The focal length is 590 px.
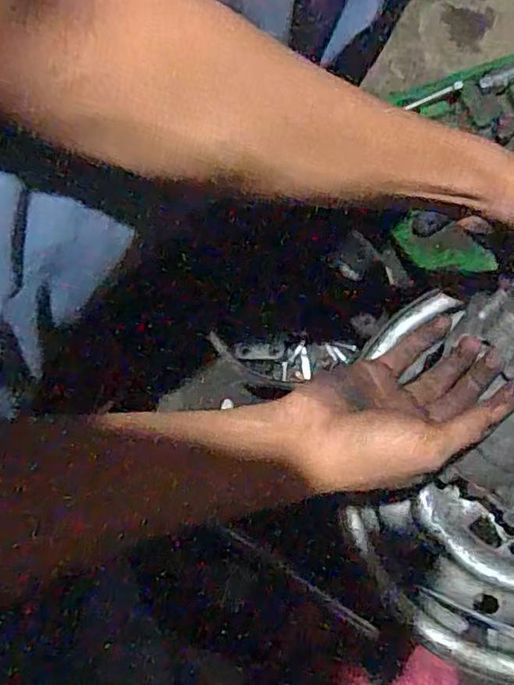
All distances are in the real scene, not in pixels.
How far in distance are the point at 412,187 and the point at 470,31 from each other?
57.5 centimetres

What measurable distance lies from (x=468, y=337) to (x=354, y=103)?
17.0 centimetres

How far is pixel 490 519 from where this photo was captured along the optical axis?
49.1 cm

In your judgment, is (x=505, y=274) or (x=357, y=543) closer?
(x=505, y=274)

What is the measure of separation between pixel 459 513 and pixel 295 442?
0.248 meters

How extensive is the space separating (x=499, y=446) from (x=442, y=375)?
65 mm

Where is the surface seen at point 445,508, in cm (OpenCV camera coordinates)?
(16.5, 14.5, 48.8)

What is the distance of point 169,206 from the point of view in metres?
0.376

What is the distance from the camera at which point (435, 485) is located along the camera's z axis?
1.630ft

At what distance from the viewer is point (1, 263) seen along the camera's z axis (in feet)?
1.209

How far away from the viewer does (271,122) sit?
0.306 m

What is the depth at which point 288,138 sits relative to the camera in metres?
0.311

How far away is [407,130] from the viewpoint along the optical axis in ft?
1.122

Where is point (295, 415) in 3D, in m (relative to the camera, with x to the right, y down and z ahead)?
(0.023, 0.042, 0.331)

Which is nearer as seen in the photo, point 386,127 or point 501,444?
point 386,127

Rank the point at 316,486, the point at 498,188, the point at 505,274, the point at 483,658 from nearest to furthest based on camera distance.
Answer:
the point at 316,486 → the point at 498,188 → the point at 505,274 → the point at 483,658

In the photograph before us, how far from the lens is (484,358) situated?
38.5 centimetres

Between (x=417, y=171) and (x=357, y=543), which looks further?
(x=357, y=543)

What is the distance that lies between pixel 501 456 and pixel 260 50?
300 mm

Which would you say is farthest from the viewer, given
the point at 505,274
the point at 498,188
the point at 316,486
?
the point at 505,274

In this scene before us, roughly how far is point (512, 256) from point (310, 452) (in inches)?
7.88

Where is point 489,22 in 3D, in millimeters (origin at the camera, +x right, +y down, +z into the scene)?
(318, -434, 781)

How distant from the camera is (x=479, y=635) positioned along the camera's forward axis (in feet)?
1.575
